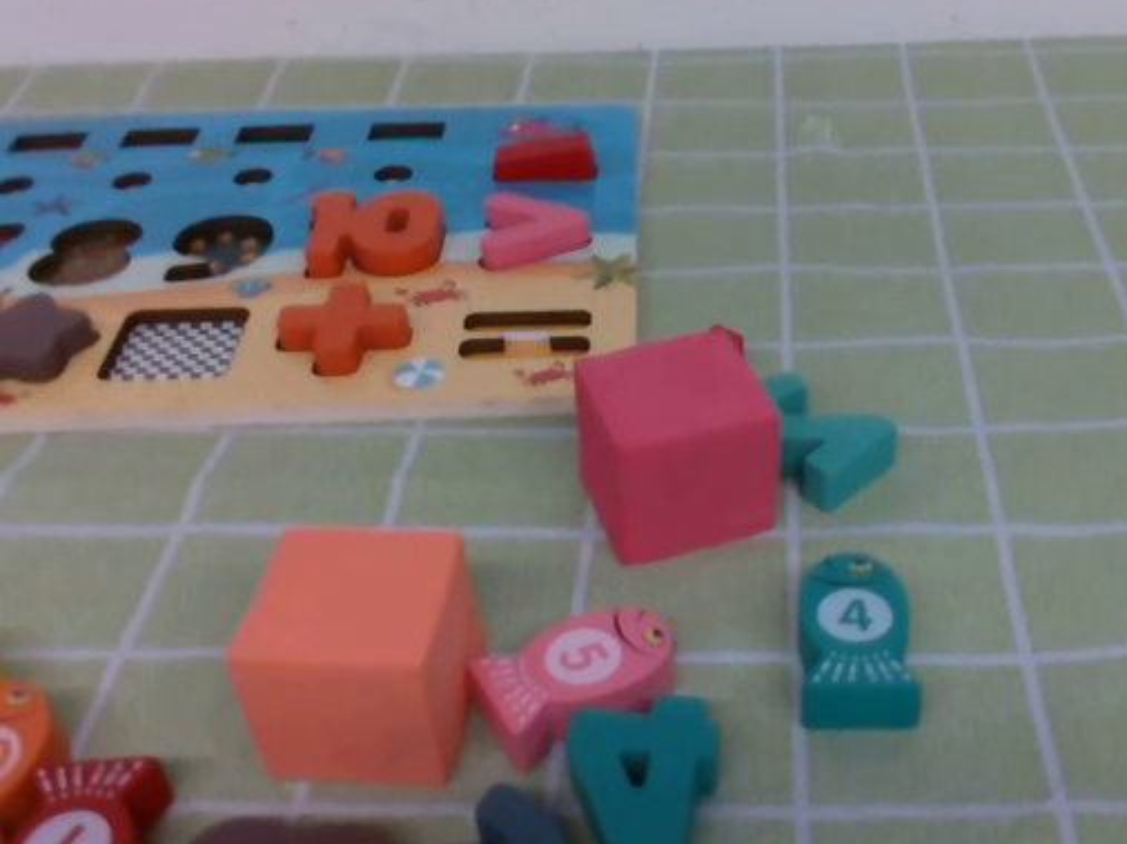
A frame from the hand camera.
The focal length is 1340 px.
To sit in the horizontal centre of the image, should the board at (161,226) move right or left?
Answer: right
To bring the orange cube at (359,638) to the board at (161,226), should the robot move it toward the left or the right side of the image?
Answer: left
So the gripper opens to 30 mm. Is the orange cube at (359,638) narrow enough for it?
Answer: nope
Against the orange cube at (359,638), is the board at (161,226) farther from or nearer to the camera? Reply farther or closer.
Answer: farther
